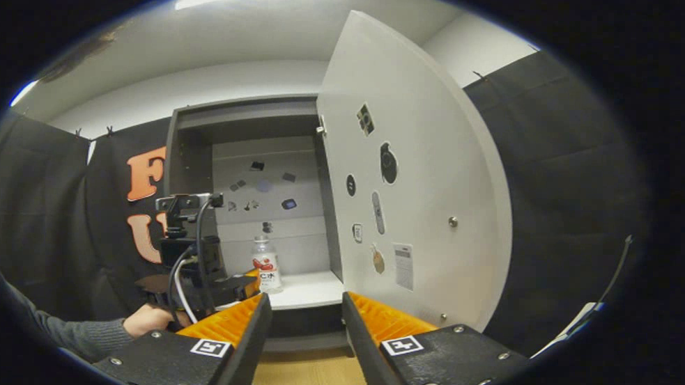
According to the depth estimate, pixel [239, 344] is 7.1 cm from the camera.
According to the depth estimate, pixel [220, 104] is 48.1 cm from the camera.
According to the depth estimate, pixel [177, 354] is 4.5 cm from the camera.
